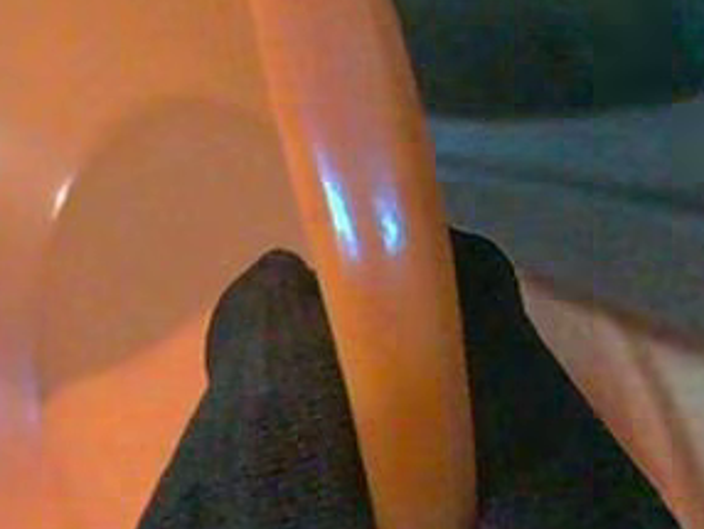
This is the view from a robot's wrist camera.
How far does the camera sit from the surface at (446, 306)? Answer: Around 6.4 centimetres.
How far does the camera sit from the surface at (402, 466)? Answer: Around 6.2 centimetres.
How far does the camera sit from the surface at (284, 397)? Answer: Around 6.7 centimetres.
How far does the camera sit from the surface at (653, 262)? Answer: Around 16.7 centimetres.
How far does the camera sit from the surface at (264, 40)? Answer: Around 6.7 centimetres.
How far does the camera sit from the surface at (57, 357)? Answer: Around 19.6 centimetres.
